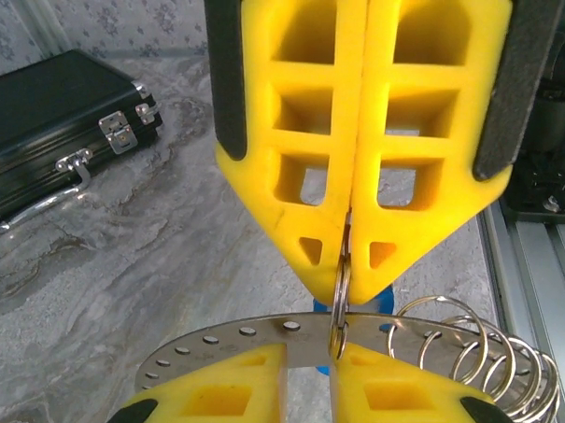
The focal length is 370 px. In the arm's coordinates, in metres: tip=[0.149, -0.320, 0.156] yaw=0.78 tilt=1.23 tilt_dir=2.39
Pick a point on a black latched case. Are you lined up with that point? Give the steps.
Black latched case: pixel (70, 112)
Going straight down, the gripper lands at: (305, 362)
Offset right in the picture: about -0.238 m
Offset up in the picture: about 0.287 m
Picture right, in the arm's axes = (cos(yaw), sin(yaw)) = (cos(0.78), sin(0.78)) = (0.711, 0.703)
Picture up, in the arm's axes = (-sin(yaw), cos(yaw)) = (-0.703, 0.711)
Move = offset right * picture right + offset up * picture up = -0.238 * (0.711, 0.703) + 0.287 * (-0.703, 0.711) = (-0.371, 0.037) m
Goal = tip + move = (0.149, -0.320) + (-0.371, 0.037) = (-0.222, -0.283) m
Distance to move = sqrt((-0.371)^2 + 0.037^2) = 0.373 m
Lined up (within 0.02 m)? 0.373 >= 0.02, so no
